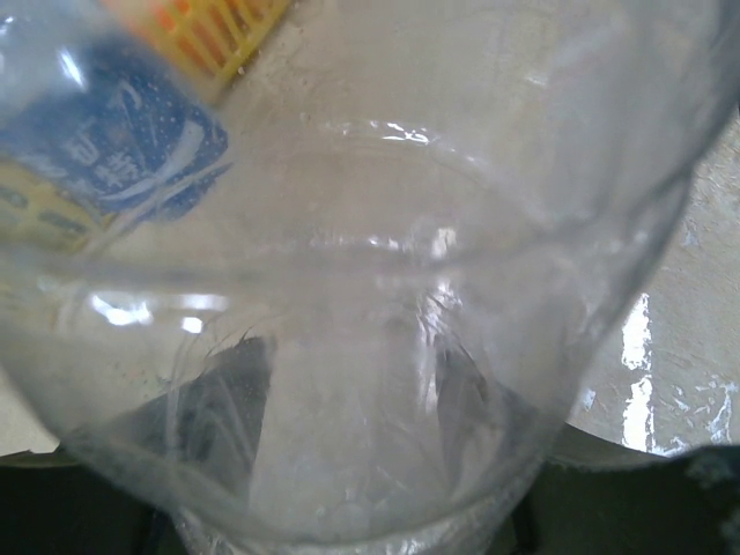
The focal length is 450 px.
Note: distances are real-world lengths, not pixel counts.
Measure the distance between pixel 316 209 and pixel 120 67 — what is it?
0.156m

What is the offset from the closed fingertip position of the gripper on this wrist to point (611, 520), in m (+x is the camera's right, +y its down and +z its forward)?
(0.033, 0.001, -0.101)

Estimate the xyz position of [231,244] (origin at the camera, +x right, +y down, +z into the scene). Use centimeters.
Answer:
(-9.6, -2.4, 29.5)

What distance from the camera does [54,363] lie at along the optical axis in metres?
0.302

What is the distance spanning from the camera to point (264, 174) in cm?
30.4

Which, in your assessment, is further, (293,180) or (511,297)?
(293,180)

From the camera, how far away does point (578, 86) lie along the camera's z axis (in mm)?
279

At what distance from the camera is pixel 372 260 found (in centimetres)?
27.4

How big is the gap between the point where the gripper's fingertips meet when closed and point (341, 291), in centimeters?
12.7

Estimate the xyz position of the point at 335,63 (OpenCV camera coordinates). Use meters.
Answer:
(-0.029, -0.152, 0.313)

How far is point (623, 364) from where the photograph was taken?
20.6cm

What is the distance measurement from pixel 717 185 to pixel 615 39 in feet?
0.401

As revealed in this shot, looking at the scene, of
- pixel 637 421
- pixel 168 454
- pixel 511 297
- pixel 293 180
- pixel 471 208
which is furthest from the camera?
pixel 293 180

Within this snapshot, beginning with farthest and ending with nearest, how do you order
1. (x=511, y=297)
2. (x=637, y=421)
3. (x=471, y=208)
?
(x=471, y=208) → (x=511, y=297) → (x=637, y=421)

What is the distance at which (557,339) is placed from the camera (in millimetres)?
248

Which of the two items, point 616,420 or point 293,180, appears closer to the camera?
point 616,420

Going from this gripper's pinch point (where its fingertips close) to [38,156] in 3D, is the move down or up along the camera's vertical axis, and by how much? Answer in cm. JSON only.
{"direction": "up", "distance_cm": 6.3}

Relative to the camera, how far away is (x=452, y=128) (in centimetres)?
28.4

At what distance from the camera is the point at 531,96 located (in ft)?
0.912

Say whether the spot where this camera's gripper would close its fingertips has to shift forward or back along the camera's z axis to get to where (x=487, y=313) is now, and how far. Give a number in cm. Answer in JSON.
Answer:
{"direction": "forward", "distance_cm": 10.5}

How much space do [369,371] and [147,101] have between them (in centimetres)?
16.5

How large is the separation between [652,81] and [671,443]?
215 millimetres

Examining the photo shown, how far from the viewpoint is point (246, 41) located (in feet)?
1.049

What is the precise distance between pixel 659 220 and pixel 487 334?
4.60 inches

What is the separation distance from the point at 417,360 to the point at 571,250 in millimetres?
113

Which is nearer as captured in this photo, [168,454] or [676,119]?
[168,454]

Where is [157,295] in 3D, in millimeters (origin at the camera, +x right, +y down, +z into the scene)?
(-148, 10, 301)
